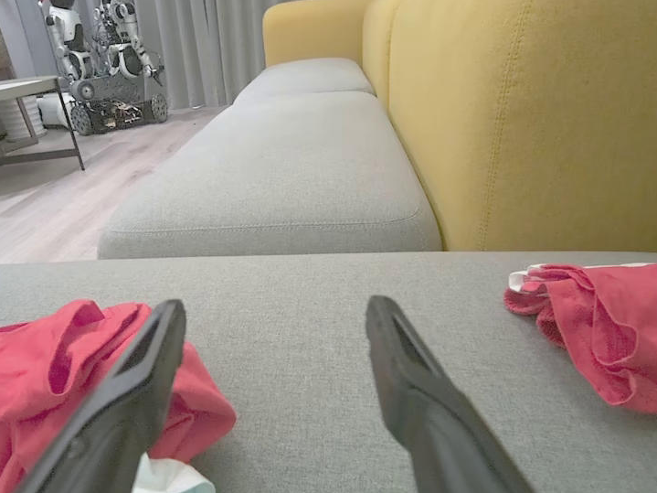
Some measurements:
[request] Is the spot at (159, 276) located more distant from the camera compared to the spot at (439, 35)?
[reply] no
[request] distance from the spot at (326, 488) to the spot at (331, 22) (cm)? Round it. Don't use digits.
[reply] two hundred ninety-one centimetres
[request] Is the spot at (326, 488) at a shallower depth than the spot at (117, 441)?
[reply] no
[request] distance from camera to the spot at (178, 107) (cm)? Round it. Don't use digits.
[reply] three hundred eighty-two centimetres
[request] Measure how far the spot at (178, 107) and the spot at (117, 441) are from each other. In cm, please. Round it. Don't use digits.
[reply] four hundred fifteen centimetres
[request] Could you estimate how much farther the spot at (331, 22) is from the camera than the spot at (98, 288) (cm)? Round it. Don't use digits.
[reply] two hundred thirty-one centimetres
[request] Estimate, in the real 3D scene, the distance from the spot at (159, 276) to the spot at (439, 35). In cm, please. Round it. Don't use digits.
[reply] sixty-four centimetres
